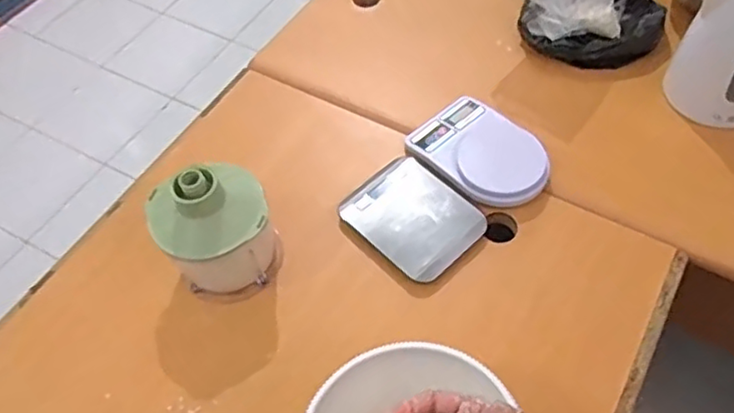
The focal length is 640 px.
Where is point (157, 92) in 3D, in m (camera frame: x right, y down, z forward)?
(-0.661, -0.364, 2.113)

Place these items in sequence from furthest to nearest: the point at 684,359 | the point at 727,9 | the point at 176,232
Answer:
the point at 684,359
the point at 727,9
the point at 176,232

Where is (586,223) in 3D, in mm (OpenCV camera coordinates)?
(298, 23, 850)

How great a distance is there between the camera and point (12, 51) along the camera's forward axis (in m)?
2.09

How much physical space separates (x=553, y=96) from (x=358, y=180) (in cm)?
32.9

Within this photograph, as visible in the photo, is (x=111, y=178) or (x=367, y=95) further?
(x=111, y=178)

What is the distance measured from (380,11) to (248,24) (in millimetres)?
1087

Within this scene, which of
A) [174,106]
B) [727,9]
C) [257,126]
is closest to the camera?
[727,9]

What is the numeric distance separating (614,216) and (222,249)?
0.51 m

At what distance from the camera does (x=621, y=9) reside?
103.1 centimetres

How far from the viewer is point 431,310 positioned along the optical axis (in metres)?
0.82

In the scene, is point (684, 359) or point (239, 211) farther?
point (684, 359)

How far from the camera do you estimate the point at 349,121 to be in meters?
1.00

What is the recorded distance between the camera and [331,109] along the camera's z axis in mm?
1015

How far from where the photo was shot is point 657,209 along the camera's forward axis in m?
0.85

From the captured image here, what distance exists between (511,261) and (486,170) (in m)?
0.13

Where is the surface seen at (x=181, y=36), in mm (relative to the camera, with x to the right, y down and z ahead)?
(-587, -541, 2111)

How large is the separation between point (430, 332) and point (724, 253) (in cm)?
40.3

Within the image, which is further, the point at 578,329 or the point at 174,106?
the point at 174,106

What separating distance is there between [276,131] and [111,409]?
0.44 metres

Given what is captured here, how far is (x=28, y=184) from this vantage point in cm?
180.4

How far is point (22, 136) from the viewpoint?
74.22 inches

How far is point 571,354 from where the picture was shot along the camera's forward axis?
80.8 centimetres
